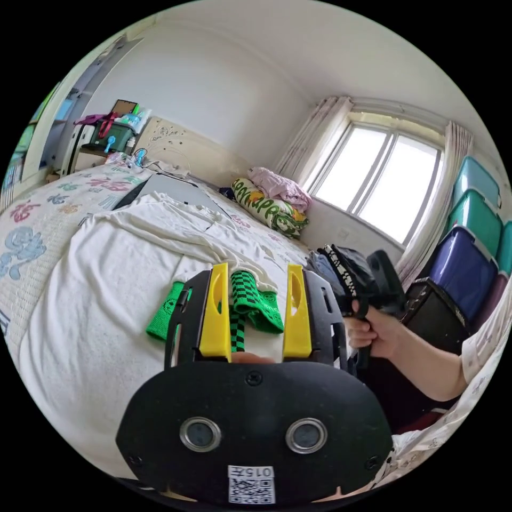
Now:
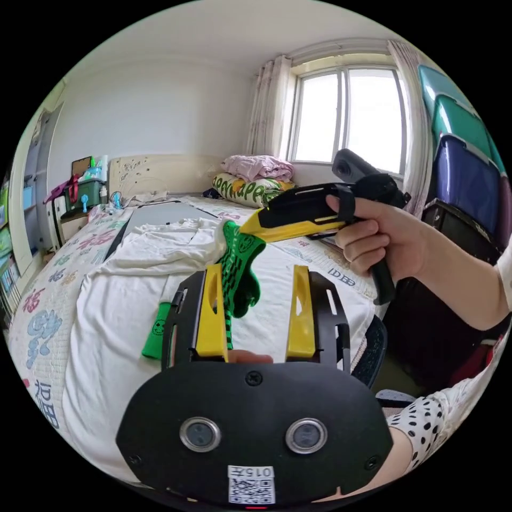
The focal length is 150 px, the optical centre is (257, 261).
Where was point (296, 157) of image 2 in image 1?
[317, 193]
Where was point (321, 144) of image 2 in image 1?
[344, 192]
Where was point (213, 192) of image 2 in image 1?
[229, 192]
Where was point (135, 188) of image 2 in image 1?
[161, 154]
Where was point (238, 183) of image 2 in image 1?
[257, 194]
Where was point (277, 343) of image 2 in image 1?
[279, 356]
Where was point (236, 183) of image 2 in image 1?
[254, 193]
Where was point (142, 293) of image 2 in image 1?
[151, 261]
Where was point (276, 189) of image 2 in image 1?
[288, 215]
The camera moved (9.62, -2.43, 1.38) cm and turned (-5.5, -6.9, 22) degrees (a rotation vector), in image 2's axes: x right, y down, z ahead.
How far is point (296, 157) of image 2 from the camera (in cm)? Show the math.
In image 1: (317, 193)
Lens distortion: too large to triangulate
Depth ~ 206.3 cm
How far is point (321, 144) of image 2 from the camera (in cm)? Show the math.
In image 1: (344, 192)
Lens distortion: too large to triangulate
Depth ~ 165.7 cm
